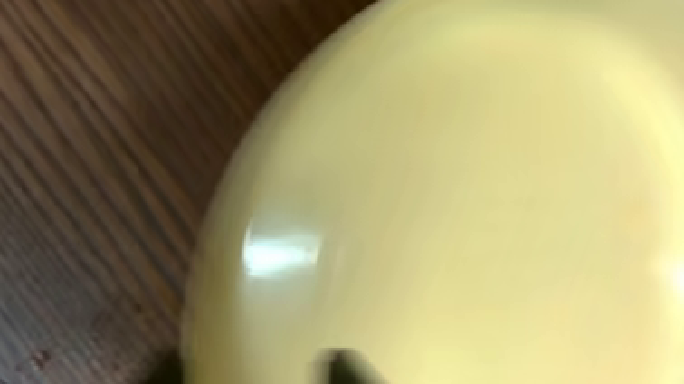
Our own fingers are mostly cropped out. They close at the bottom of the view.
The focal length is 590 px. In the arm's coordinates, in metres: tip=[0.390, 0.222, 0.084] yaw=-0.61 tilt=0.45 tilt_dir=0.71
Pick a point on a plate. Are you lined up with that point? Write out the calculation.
Plate: pixel (509, 212)
Going straight down, the gripper lands at: (224, 284)
Offset right in the image ≈ 0.082 m
Offset up in the image ≈ 0.019 m
Image right, in the arm's axes = (cos(yaw), sin(yaw)) = (cos(-0.61), sin(-0.61)) = (0.820, -0.573)
Image up, in the arm's axes = (-sin(yaw), cos(yaw)) = (0.573, 0.820)
Move = offset right * image right + offset up * image up = 0.082 * (0.820, -0.573) + 0.019 * (0.573, 0.820) = (0.078, -0.031) m
Target = tip + move = (0.390, 0.222) + (0.078, -0.031) = (0.468, 0.191) m
Length of the move = sqrt(0.078^2 + (-0.031)^2) = 0.084 m
Lined up (within 0.02 m)? 0.084 >= 0.02, so no
